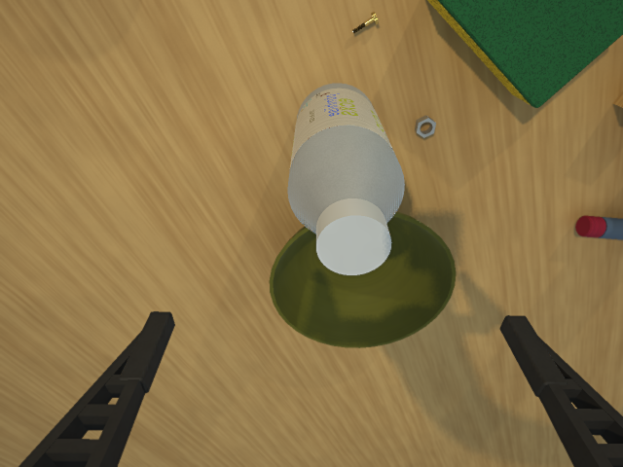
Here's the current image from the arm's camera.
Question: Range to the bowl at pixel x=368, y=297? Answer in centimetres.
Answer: ~35.2 cm

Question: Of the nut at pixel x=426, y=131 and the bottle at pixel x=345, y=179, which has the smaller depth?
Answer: the bottle

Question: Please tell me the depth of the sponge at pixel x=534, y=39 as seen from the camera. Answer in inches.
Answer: ~8.1 in

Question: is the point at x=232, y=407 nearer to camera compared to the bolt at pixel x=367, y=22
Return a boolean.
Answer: false

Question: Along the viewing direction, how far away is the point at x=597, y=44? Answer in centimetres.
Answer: ~20.6 cm

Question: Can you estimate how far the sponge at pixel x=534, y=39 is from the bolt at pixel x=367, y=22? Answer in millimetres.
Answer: ~96 mm

